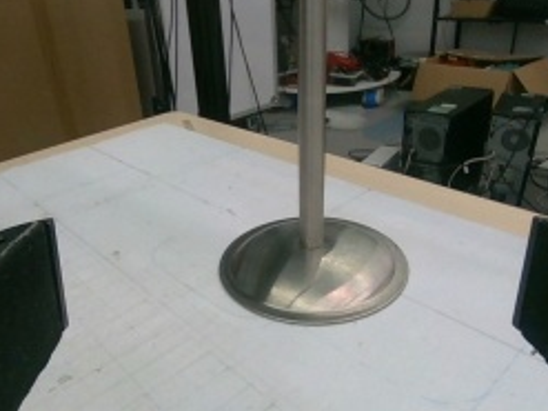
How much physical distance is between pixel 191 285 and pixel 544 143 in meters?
2.350

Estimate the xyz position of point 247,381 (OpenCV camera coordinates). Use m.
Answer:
(-0.016, 0.103, 0.281)

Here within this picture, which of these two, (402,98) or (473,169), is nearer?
(473,169)

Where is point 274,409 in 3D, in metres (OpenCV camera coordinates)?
(0.000, 0.112, 0.263)

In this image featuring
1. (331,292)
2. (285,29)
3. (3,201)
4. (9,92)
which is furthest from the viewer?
(285,29)

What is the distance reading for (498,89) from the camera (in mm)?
2422

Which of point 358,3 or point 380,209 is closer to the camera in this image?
point 380,209

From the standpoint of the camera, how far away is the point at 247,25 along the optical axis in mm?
2316

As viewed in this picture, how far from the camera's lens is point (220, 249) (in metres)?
0.414

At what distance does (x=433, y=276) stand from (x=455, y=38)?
344.3 cm

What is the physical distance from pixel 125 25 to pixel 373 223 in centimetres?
192.8

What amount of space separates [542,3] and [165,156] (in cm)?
297.3

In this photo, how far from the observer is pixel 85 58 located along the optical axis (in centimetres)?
193.8

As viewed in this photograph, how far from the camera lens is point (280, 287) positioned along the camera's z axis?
0.354 meters

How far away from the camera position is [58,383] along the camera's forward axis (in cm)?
28.2

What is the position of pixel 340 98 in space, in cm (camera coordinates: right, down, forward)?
(43.1, -70.1, 324.7)

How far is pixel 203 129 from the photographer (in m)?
0.725

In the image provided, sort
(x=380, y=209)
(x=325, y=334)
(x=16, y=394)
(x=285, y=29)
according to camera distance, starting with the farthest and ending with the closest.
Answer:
1. (x=285, y=29)
2. (x=380, y=209)
3. (x=325, y=334)
4. (x=16, y=394)

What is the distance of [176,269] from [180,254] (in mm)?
23

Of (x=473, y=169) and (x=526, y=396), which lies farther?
(x=473, y=169)

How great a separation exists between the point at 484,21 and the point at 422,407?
3.359 meters

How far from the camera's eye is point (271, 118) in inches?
113.66

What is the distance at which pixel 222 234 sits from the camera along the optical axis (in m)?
0.438
